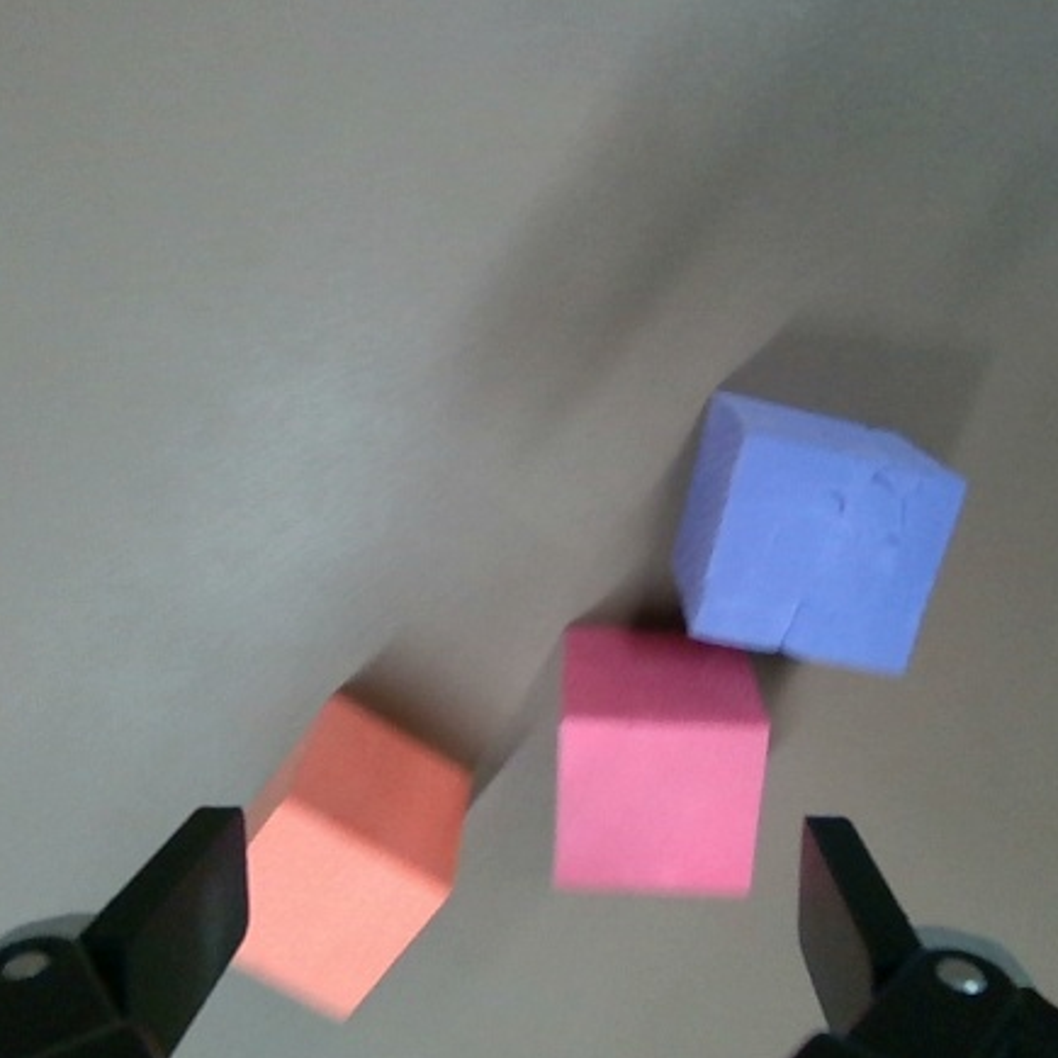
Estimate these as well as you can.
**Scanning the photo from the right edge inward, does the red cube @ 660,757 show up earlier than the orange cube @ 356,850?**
Yes.

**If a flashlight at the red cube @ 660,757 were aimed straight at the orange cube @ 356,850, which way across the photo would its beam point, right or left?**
Left.

